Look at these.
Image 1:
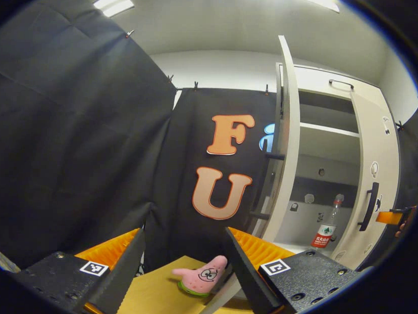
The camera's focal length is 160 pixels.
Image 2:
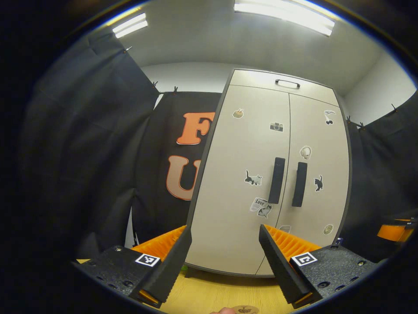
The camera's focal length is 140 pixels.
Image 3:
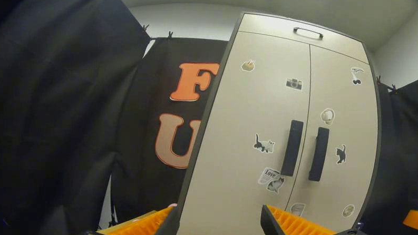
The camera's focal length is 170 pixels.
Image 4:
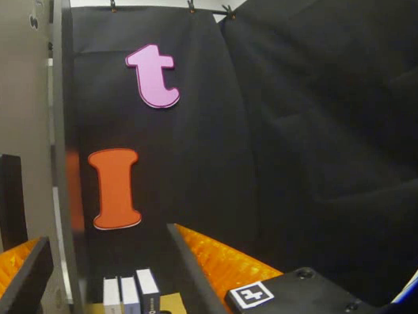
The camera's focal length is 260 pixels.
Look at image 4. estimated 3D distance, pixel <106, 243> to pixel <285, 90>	0.907 m
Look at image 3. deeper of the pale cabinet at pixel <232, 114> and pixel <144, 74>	Pixel <144, 74>
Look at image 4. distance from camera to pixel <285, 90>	0.950 m
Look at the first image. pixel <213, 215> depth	0.852 m
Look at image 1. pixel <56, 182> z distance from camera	0.365 m
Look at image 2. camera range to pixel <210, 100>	1.015 m
